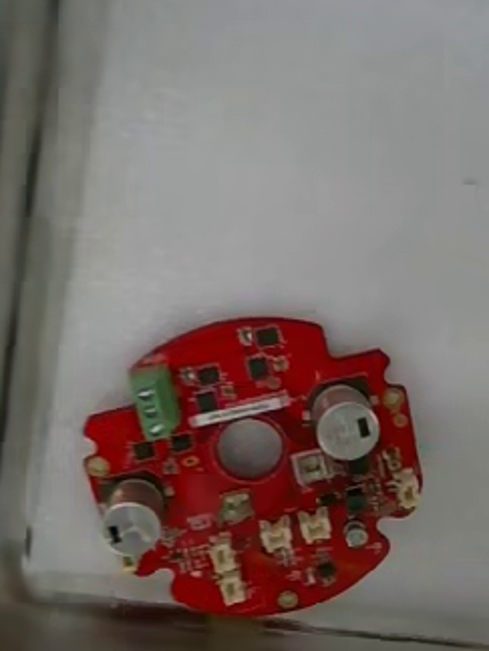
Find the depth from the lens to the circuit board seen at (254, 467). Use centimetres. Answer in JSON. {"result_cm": 22.4}
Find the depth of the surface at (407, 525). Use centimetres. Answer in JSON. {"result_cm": 24.4}
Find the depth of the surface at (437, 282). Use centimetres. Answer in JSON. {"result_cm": 21.3}
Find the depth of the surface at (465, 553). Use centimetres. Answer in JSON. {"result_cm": 25.0}
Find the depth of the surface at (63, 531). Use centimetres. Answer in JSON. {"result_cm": 23.5}
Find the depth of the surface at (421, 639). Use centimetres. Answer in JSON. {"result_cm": 26.1}
